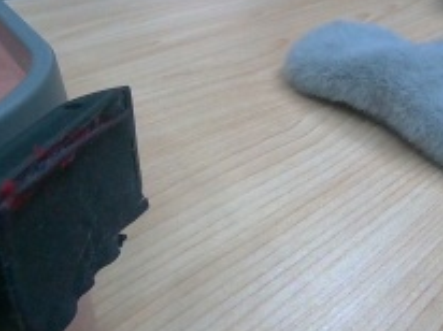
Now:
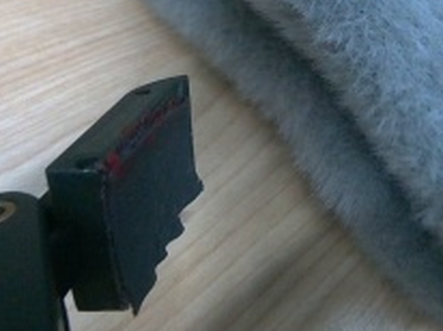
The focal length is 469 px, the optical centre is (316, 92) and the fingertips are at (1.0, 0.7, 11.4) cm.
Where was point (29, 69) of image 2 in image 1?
[247, 117]
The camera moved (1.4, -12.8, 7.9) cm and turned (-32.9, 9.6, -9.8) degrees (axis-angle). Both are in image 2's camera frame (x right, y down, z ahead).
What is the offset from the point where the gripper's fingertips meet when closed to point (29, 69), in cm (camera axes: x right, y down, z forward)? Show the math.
Same point in image 1: (247, 117)
Lens distortion: small
Without the rotation = (247, 117) rotated by (32.9, -9.6, 9.8) degrees = (166, -206)
Shift in y = -206 - 69 = -275 px
Pixels from centre = -206 - 92 = -298 px
Depth = (focal length × move down - pixels from centre × move ahead) / shift = (469 × (-12.8) - (-298) × 7.9) / (-275) = (-6003.2 - (-2354.2)) / (-275) = -3649 / (-275) = 13.3 cm
Right of the camera = (x - centre x) × depth / focal length = (29 - 316) × 13.3 / 469 = -8.1 cm
Down from the camera = (y - centre y) × depth / focal length = (69 - 92) × 13.3 / 469 = -0.7 cm
From the fingertips = (right, down, depth) - fingertips = (-8.1, -0.7, 13.3) - (1.0, 0.7, 11.4) = (-9.1, -1.4, 1.9) cm
Between the fingers? no
